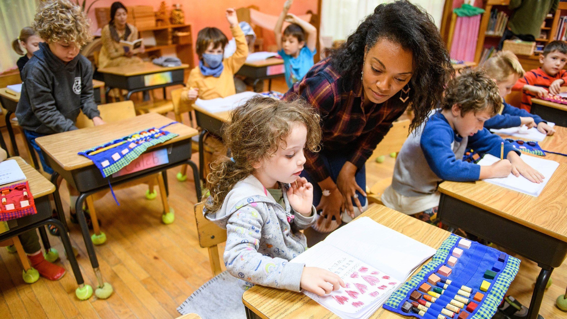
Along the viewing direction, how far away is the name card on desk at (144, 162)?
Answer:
Approximately 160.8 cm.
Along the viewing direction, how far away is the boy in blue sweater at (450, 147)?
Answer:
Approximately 139.0 cm.
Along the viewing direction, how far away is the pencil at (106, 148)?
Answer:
Approximately 152.1 cm.
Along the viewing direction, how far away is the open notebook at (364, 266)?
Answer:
Approximately 96.2 cm.
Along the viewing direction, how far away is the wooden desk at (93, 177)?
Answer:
Approximately 149.6 cm.
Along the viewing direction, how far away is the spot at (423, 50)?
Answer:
Approximately 102.2 cm.
